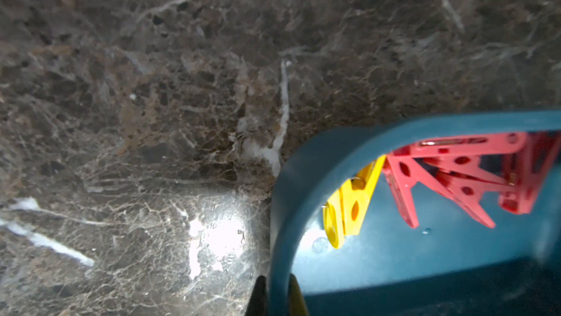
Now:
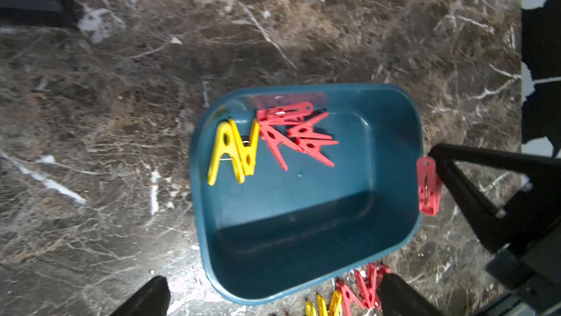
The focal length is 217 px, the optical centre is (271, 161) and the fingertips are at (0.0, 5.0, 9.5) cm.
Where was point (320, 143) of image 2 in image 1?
[484, 188]
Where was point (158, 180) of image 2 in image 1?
[200, 233]
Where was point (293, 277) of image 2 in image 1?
out of view
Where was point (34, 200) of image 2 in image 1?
[21, 261]
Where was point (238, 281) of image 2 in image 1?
out of view
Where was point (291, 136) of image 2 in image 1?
[438, 168]
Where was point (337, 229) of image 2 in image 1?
[478, 314]
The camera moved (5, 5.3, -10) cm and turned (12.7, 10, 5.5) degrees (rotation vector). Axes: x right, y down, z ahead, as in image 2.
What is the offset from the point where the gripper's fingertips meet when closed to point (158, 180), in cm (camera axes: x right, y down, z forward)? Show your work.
Match in image 1: (200, 233)
Lens distortion: small
Corrected for the turn = (200, 233) rotated by (-12.7, -10, -5.5) degrees = (155, 311)
Shift in y = 311 - 180 = 131 px
Pixels from centre = 311 - 161 = 150 px
Depth = (focal length · move down - pixels from centre · move ahead) / shift = (217 · 5.3 - 150 · (-10)) / 131 = (1150.1 - (-1500)) / 131 = 2650.1 / 131 = 20.2 cm
Right of the camera = (x - centre x) · depth / focal length = (158 - 271) · 20.2 / 217 = -10.5 cm
Down from the camera = (y - centre y) · depth / focal length = (180 - 161) · 20.2 / 217 = 1.8 cm
Offset = (right, down, depth) - fingertips = (-10.5, 1.8, 20.2) - (0.0, 5.0, 9.5) = (-10.5, -3.2, 10.7) cm
Between the fingers? no
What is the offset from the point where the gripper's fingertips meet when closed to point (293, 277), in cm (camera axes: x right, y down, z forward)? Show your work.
Match in image 1: out of view, so can't triangulate
Estimated depth ≈ 19.9 cm
Right of the camera ≈ 2.0 cm
Down from the camera ≈ 10.0 cm
Offset = (right, down, depth) - fingertips = (2.0, 10.0, 19.9) - (0.0, 5.0, 9.5) = (2.0, 5.0, 10.4) cm
Between the fingers? no
